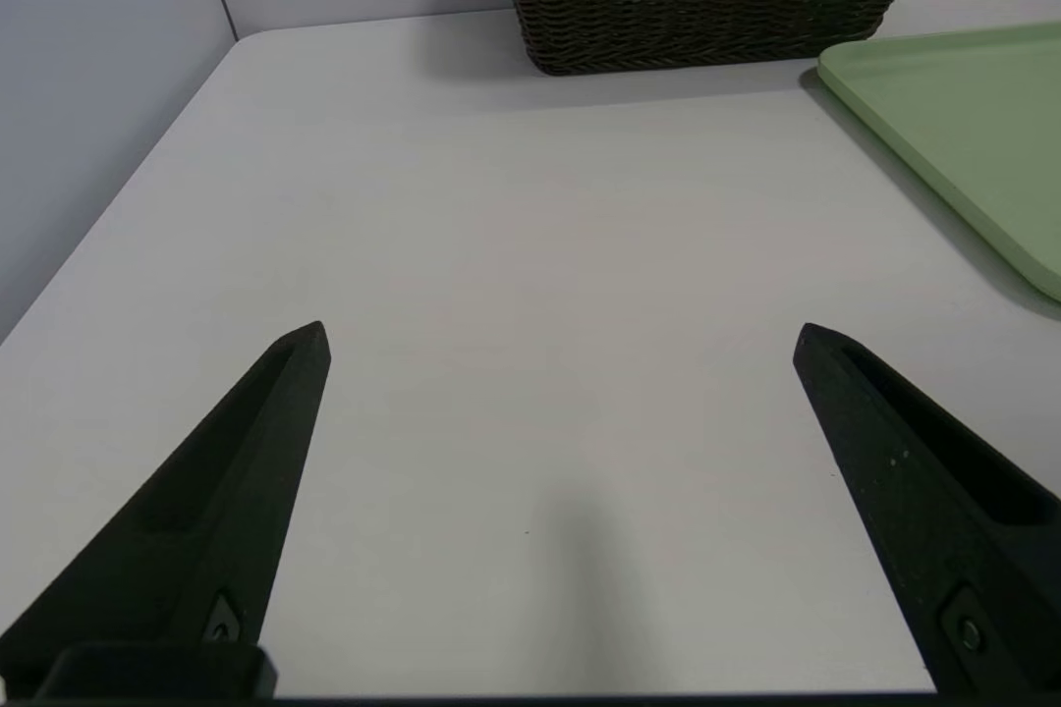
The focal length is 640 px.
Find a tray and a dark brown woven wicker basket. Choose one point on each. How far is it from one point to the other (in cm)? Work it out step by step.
Tray: pixel (1001, 106), depth ≈ 36.0 cm
Dark brown woven wicker basket: pixel (586, 35), depth ≈ 41.4 cm
Difference in the image plane ≈ 24.2 cm
Depth difference = 41.4 - 36.0 = 5.4 cm
Straight-line distance = √(difference in the image plane² + depth difference²) = √(24.2² + 5.4²) = 24.8 cm
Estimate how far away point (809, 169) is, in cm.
33.2
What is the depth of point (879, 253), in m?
0.279
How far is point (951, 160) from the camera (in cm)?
32.3
